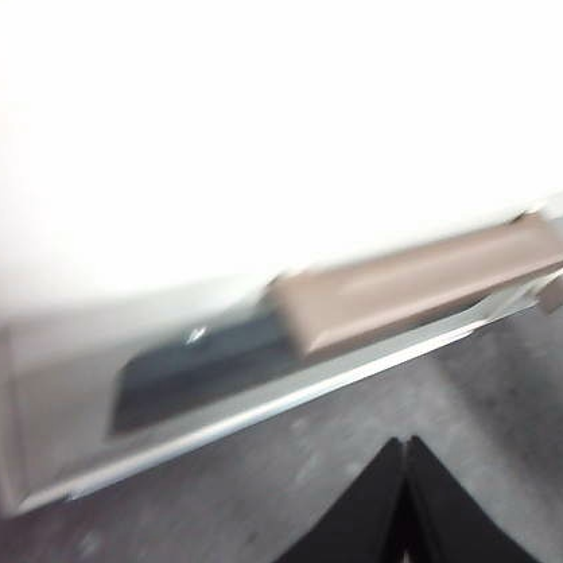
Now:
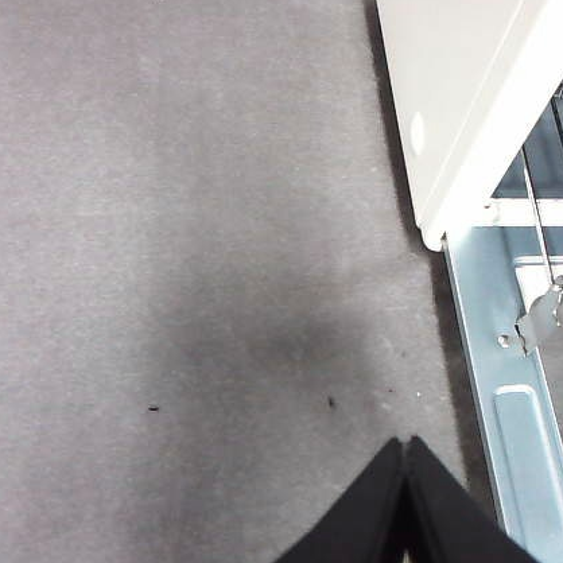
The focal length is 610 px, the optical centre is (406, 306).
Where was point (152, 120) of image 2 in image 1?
out of view
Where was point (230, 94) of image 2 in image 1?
out of view
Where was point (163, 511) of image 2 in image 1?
out of view
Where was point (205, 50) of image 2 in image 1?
out of view
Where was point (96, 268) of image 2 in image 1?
out of view
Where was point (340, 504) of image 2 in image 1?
on the gripper
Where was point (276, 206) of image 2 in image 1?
out of view
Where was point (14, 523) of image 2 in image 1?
out of view
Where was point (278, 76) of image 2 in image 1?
out of view
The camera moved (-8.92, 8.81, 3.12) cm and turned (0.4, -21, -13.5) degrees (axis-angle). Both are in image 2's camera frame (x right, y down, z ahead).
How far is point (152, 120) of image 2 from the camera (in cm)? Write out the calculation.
Match in image 1: out of view, so can't triangulate
Depth ≈ 31.7 cm
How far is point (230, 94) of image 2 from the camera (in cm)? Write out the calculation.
Match in image 1: out of view, so can't triangulate
Depth ≈ 33.5 cm
